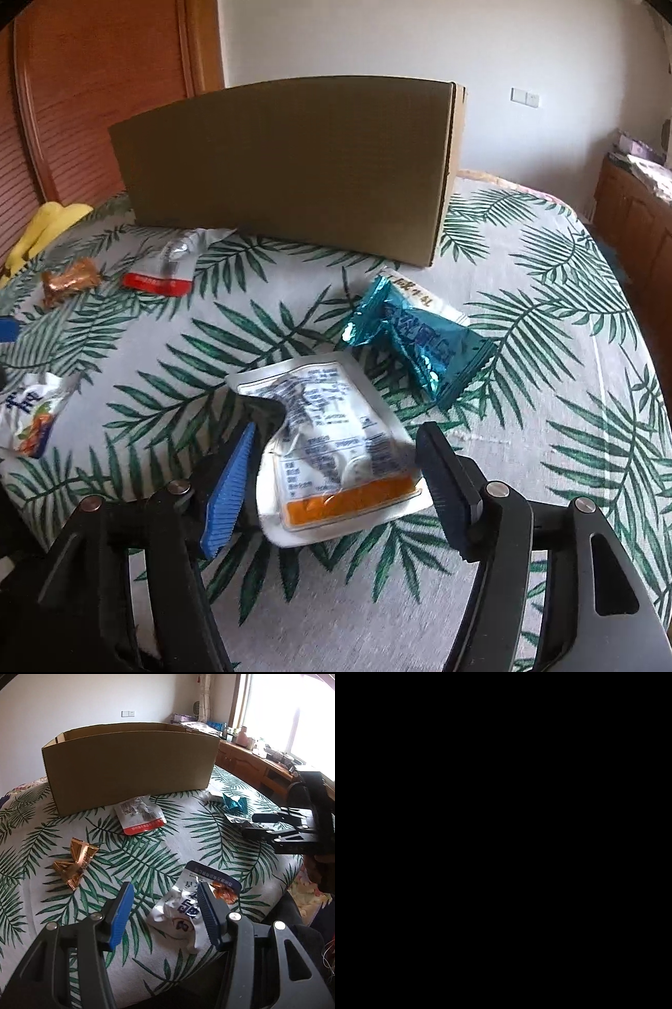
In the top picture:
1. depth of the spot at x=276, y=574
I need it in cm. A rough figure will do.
9 cm
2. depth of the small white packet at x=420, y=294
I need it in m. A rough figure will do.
0.16 m
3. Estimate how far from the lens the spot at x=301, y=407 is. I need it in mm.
116 mm
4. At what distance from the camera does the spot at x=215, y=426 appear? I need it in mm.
129 mm
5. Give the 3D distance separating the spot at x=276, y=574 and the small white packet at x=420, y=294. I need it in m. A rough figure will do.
0.14 m
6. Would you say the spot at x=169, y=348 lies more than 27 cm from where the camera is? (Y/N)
N
